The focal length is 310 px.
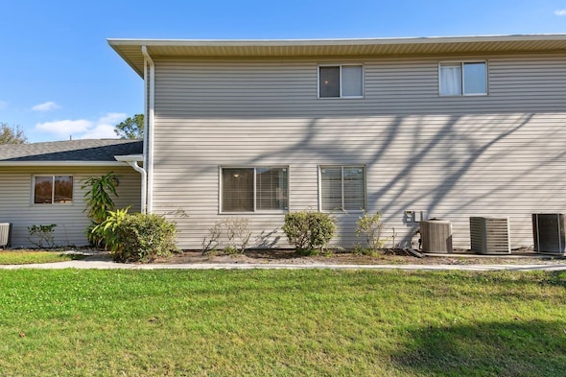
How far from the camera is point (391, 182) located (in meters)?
8.02

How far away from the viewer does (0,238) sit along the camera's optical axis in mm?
8280

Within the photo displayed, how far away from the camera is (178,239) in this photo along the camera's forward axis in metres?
7.84

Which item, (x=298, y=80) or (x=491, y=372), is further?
(x=298, y=80)

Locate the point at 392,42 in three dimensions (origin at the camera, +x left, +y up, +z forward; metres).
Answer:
(-2.64, 3.51, 7.61)

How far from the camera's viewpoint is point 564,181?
26.0ft

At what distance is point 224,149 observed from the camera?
26.4 ft

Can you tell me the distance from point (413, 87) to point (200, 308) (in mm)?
7367

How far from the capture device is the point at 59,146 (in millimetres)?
11058

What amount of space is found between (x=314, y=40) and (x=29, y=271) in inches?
300

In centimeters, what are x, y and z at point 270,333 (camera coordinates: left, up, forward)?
(14, -158, 336)

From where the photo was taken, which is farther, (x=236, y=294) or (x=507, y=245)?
(x=507, y=245)

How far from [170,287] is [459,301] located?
4.21 m

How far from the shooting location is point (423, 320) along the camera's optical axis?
3.72 m

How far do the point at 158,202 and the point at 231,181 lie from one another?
1920 millimetres

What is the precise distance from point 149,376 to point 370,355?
6.57 ft

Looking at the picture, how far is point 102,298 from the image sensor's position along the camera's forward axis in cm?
431

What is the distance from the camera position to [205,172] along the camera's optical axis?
7.97 metres

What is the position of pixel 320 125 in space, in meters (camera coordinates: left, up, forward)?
(-0.98, 1.63, 8.10)

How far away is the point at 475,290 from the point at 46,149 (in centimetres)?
1267

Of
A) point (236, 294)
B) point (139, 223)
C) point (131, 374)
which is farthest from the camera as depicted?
point (139, 223)

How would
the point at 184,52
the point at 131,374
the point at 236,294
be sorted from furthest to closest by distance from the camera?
1. the point at 184,52
2. the point at 236,294
3. the point at 131,374

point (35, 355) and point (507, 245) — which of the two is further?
point (507, 245)
